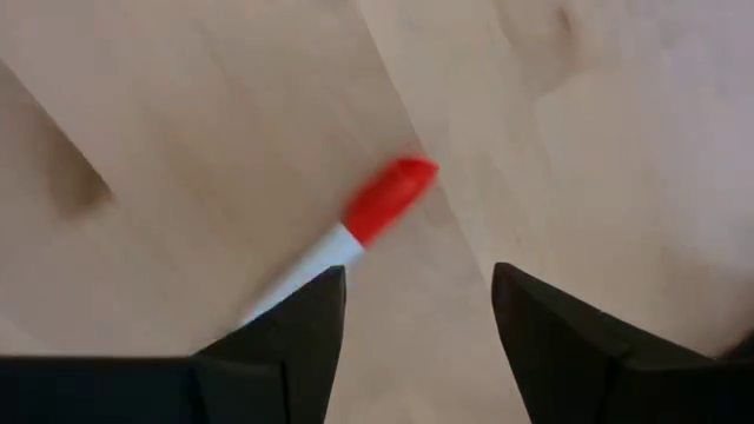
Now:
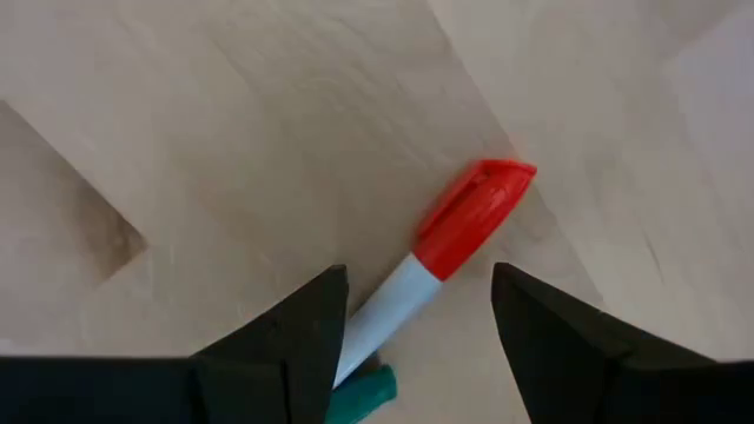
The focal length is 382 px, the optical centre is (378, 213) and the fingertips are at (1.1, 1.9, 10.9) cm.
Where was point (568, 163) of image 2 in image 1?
[460, 164]
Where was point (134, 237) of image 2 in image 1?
[103, 189]
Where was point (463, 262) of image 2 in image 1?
[379, 230]
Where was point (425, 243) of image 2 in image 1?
[350, 214]
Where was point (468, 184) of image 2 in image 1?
[387, 174]
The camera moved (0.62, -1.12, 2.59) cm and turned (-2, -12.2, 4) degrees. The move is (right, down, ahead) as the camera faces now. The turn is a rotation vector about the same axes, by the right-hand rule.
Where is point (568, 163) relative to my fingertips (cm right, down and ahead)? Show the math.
Match in image 1: (460, 164)
Lens distortion: small
Without the rotation = (460, 164) rotated by (2, 12.2, -4) degrees = (547, 137)
Parallax in y = 137 - 163 = -26 px
Pixels from centre = 137 - 213 = -76 px
Depth = (focal length · move down - pixels from centre · move ahead) / parallax = (382 · (-1.12) - (-76) · 2.59) / (-26) = (-427.84 - (-196.84)) / (-26) = -231 / (-26) = 8.9 cm
Right of the camera = (x - centre x) · depth / focal length = (568 - 378) · 8.9 / 382 = 4.4 cm
Down from the camera = (y - centre y) · depth / focal length = (163 - 213) · 8.9 / 382 = -1.2 cm
From the fingertips = (right, down, depth) - fingertips = (4.4, -1.2, 8.9) - (1.1, 1.9, 10.9) = (3.3, -3.1, -2.0) cm
Between the fingers? no
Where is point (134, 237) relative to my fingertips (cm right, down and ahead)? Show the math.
Match in image 1: (103, 189)
Lens distortion: small
Without the rotation = (103, 189) rotated by (2, 12.2, -4) degrees = (210, 194)
Parallax in x = 210 - 134 = 76 px
Pixels from centre = 210 - 378 = -168 px
Depth = (focal length · move right - pixels from centre · move ahead) / parallax = (382 · 0.62 - (-168) · 2.59) / 76 = (236.84 - (-435.12)) / 76 = 671.96 / 76 = 8.8 cm
Right of the camera = (x - centre x) · depth / focal length = (134 - 378) · 8.8 / 382 = -5.6 cm
Down from the camera = (y - centre y) · depth / focal length = (237 - 213) · 8.8 / 382 = 0.6 cm
From the fingertips = (right, down, depth) - fingertips = (-5.6, 0.6, 8.8) - (1.1, 1.9, 10.9) = (-6.7, -1.3, -2.1) cm
Between the fingers? no
